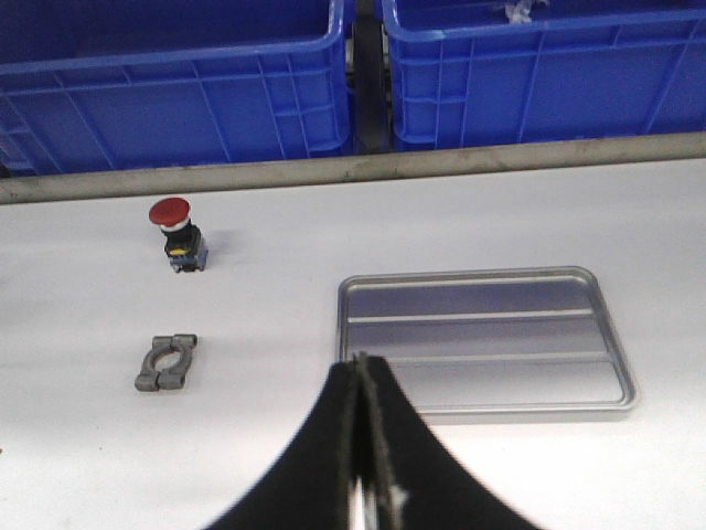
Please tell me how long the tray near 485,343 is.
about 23.2 cm
How far does the tray near 485,343 lie from the point of view of this shot?
about 46.5 cm
